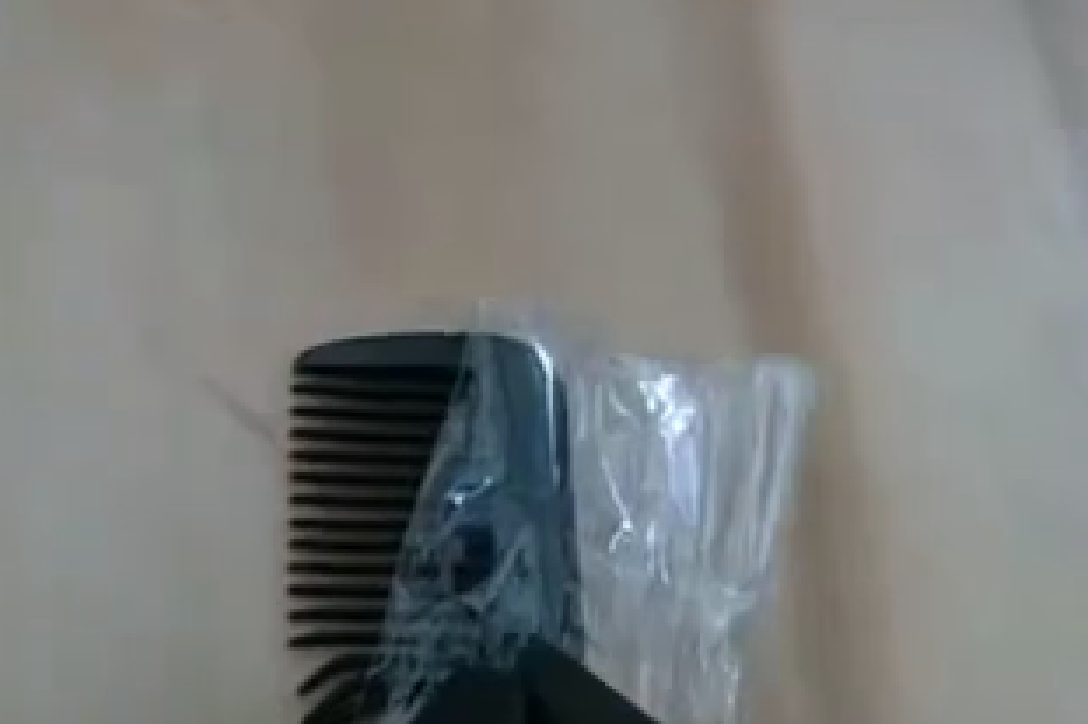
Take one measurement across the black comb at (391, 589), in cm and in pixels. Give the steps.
Actual size ≈ 2.6 cm
Edge pixels: (293, 588), (573, 591)
Size in pixels = sqrt((573 - 293)^2 + (591 - 588)^2) = 280 px
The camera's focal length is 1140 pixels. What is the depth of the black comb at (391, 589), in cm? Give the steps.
Depth = focal length * actual size / size in pixels = 1140 * 2.6 / 280 = 10.6 cm
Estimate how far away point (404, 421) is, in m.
0.108
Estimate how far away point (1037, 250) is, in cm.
12.1
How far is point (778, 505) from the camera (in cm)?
10.6
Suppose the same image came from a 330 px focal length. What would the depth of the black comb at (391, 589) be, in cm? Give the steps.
Depth = focal length * actual size / size in pixels = 330 * 2.6 / 280 = 3.1 cm
